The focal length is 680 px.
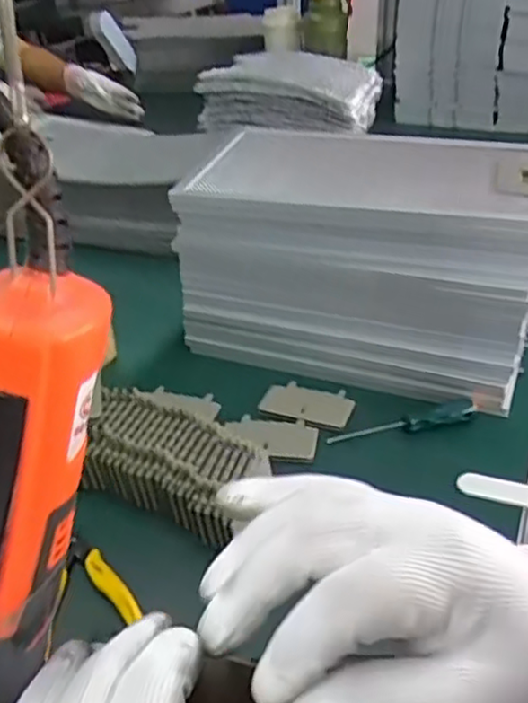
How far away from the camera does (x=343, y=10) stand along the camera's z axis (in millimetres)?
1382

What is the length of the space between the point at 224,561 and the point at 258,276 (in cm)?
45.4

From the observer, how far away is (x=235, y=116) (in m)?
1.429

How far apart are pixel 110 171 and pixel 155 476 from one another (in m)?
0.900

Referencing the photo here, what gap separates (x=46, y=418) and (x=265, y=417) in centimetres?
45.1

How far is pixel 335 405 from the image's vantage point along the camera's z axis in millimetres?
637

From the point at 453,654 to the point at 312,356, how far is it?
485mm

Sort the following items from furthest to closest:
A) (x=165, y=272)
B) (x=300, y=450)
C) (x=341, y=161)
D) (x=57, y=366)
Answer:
(x=165, y=272), (x=341, y=161), (x=300, y=450), (x=57, y=366)

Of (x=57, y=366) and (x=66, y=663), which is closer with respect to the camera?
(x=57, y=366)

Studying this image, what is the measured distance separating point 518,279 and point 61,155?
0.962m

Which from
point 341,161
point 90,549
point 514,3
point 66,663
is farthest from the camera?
point 514,3

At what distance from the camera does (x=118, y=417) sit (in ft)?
1.899

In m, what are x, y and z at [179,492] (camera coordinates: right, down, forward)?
(-0.064, 0.106, 0.507)

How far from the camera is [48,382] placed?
0.181m

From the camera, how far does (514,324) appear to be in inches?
22.59

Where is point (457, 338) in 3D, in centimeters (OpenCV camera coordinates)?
(17.5, -1.1, 60.4)

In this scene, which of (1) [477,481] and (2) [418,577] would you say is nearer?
(2) [418,577]

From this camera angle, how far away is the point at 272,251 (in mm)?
640

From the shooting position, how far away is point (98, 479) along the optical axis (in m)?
0.560

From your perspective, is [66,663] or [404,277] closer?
[66,663]

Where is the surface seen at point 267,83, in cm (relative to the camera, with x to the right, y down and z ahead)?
(0.8, -53.3, 140.0)

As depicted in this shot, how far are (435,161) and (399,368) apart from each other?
9.67 inches

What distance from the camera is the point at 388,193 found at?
0.812m
